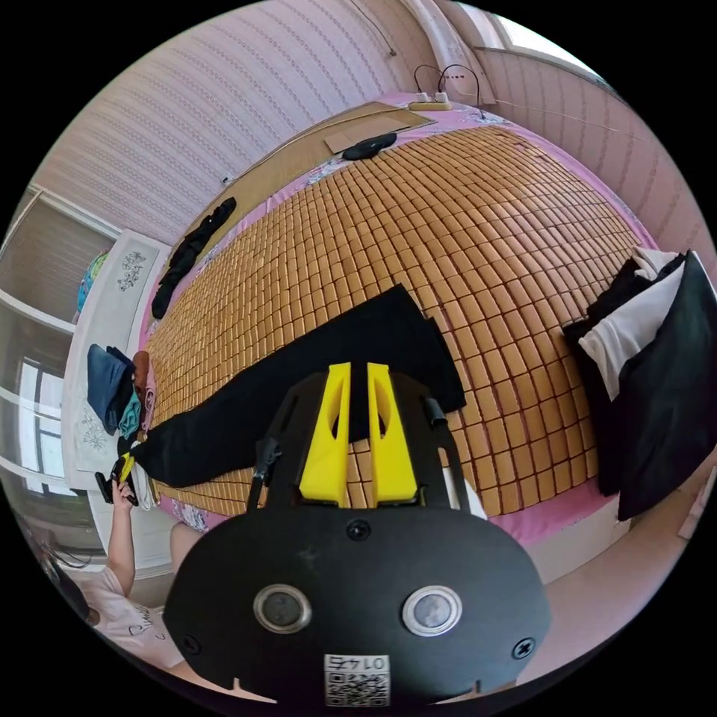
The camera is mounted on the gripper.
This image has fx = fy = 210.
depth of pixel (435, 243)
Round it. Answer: about 31 cm
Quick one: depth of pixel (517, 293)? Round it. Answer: about 24 cm
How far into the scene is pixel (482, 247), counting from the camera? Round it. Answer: about 27 cm
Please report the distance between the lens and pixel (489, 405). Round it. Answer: about 23 cm
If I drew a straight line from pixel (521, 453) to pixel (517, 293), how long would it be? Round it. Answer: about 22 cm
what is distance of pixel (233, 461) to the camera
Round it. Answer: about 38 cm
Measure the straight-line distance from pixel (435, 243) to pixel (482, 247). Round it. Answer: about 8 cm
